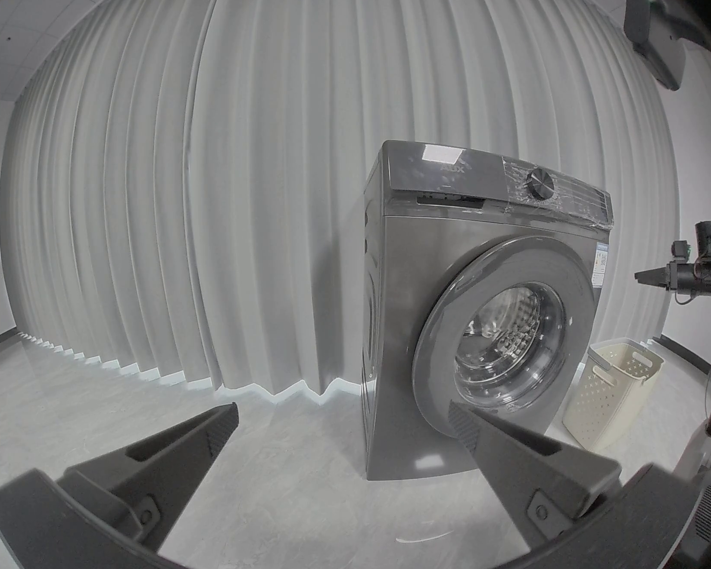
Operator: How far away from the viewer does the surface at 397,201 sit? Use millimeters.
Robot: approx. 339 mm
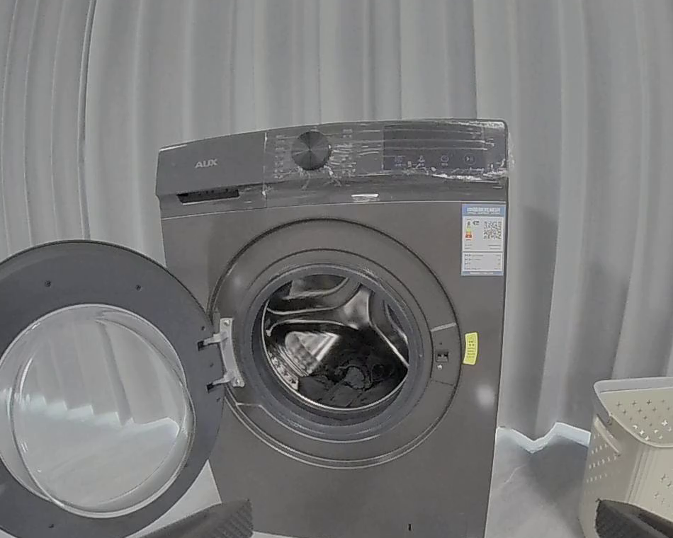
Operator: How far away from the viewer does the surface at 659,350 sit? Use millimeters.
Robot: approx. 810 mm
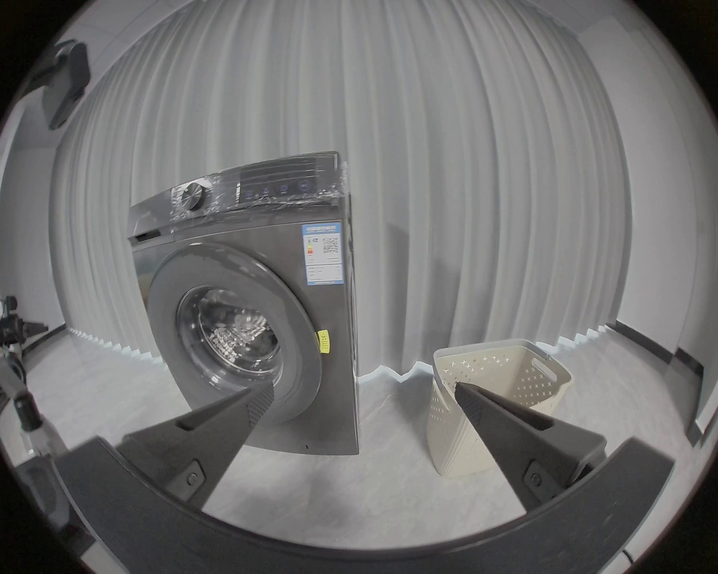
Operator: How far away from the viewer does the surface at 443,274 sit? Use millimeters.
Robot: approx. 792 mm
